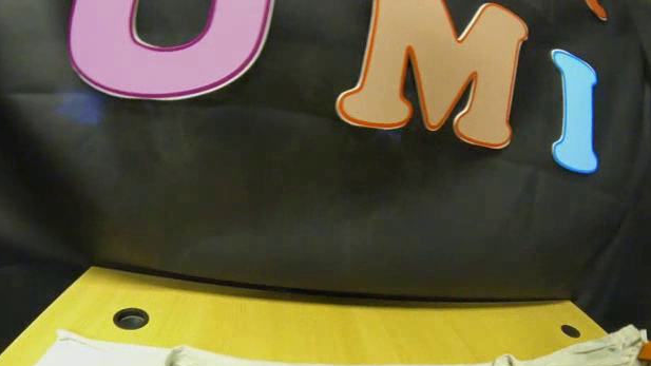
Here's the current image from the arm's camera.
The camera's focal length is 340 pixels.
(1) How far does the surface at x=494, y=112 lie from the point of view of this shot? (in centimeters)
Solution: 48.5 cm
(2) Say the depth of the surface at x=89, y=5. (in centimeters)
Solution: 29.6 cm
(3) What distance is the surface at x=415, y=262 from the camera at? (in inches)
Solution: 20.3 in
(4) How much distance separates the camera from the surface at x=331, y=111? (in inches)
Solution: 16.8 in
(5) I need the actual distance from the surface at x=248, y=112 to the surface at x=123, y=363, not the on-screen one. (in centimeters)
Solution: 38.0 cm
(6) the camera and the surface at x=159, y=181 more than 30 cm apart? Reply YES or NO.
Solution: YES
